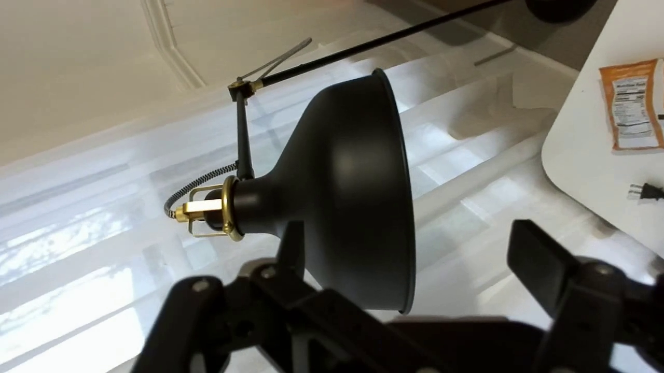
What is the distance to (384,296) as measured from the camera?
265mm

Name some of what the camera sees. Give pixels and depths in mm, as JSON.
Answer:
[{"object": "joint", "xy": [243, 88], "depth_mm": 865}]

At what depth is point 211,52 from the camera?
1673 mm

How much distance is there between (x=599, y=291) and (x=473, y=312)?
1.945ft

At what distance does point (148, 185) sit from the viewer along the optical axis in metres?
0.927

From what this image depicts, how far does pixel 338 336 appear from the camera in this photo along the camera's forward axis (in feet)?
0.267

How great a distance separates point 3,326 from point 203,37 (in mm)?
1391

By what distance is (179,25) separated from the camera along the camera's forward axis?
5.218 feet

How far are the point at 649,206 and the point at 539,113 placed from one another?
44.2 cm

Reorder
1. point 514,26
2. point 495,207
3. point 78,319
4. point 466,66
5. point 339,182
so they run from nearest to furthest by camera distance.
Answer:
point 339,182 → point 78,319 → point 495,207 → point 466,66 → point 514,26

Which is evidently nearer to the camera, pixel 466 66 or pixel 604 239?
pixel 604 239

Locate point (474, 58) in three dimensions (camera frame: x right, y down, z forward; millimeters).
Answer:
(587, -545, 1594)

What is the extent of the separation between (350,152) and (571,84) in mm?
1532

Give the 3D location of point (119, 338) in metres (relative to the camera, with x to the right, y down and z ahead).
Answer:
(-0.355, 0.246, 0.627)

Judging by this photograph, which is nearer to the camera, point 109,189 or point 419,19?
point 109,189

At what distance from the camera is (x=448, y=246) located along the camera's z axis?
2.440ft

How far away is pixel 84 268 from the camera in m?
0.708

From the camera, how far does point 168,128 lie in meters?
1.019
